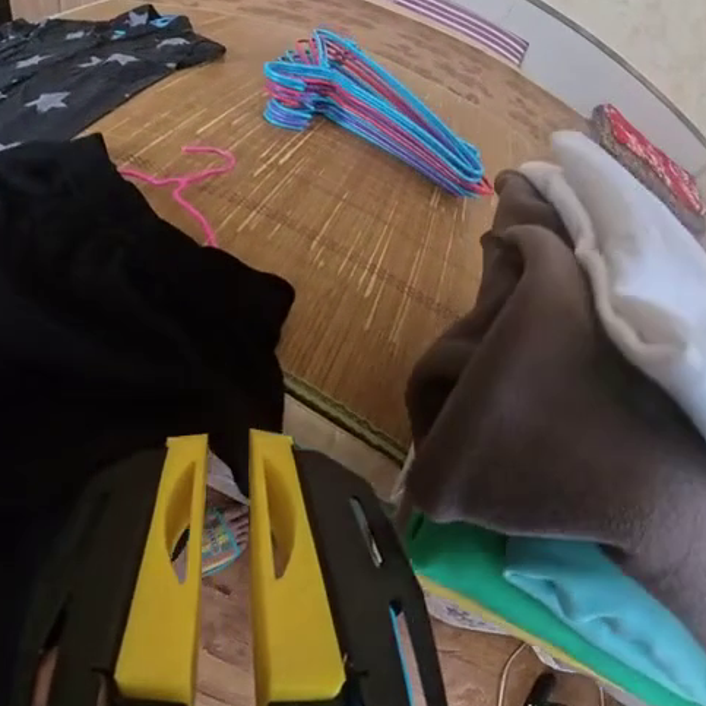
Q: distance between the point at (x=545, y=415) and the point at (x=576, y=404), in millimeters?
10 millimeters

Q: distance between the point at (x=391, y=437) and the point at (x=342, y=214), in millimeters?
270 millimeters

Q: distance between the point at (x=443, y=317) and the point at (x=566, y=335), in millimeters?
332 millimeters

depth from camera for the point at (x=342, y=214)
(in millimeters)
478 millimeters

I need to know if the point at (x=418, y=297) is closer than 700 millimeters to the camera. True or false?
true

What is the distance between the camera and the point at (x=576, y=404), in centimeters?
10.9 centimeters

